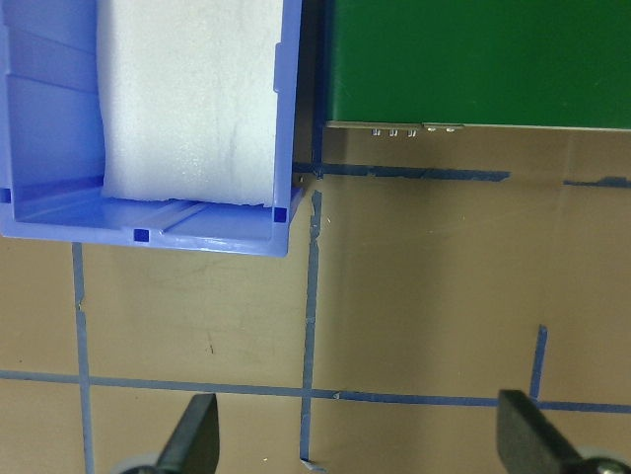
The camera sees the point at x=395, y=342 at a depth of 18.7 inches.
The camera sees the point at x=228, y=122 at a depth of 15.7 inches.
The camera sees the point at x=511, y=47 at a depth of 13.7 inches.
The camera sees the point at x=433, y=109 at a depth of 14.1 inches.
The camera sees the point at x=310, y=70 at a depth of 16.5 inches.
